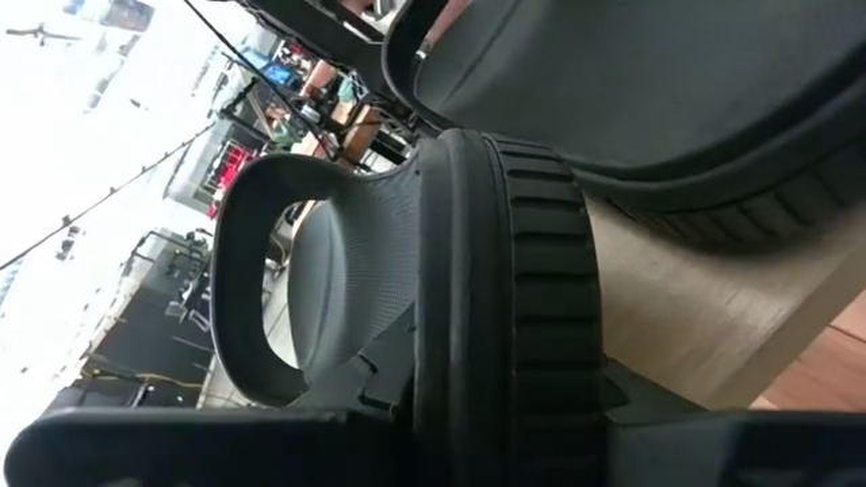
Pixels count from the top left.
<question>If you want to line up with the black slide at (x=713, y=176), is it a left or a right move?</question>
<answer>Right</answer>
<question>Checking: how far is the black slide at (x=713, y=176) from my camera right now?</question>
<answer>3.3 inches</answer>
